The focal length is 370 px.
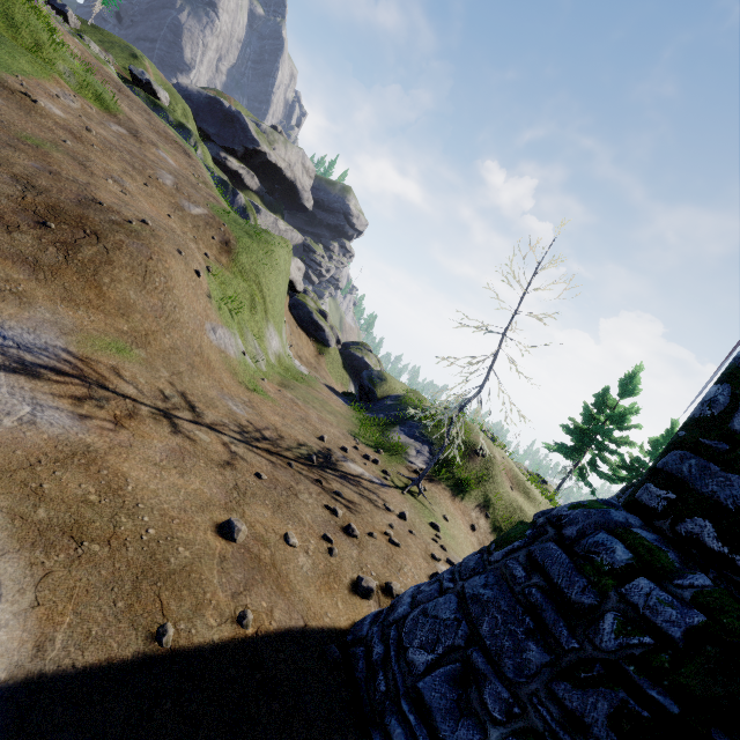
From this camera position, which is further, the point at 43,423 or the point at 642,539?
the point at 43,423

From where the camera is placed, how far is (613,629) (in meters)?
3.00

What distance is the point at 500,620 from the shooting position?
11.2 feet

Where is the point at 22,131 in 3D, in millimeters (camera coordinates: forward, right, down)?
(11867, -11144, -7658)

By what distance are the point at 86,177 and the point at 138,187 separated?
3.87 m

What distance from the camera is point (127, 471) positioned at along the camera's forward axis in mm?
4500

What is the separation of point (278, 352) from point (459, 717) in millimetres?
19641

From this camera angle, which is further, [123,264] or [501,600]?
[123,264]

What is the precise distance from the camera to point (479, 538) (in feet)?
42.6

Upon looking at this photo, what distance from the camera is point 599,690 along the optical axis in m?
2.87

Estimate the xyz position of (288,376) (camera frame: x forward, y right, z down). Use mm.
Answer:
(20891, -4602, 359)

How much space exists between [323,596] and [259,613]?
127 centimetres

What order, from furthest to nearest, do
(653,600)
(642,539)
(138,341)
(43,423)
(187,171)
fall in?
(187,171) → (138,341) → (43,423) → (642,539) → (653,600)

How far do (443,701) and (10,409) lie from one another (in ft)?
17.9

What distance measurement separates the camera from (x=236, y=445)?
733cm

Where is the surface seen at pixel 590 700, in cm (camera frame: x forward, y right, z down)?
(287, 171, 256)

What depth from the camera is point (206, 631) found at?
10.7ft

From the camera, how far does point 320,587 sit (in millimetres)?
4891

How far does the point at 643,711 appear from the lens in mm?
2770

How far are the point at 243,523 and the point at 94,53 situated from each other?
4438cm

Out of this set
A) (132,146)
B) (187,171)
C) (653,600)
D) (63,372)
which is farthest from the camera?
(187,171)

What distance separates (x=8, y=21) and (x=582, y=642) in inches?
1282

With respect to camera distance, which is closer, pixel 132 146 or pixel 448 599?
pixel 448 599
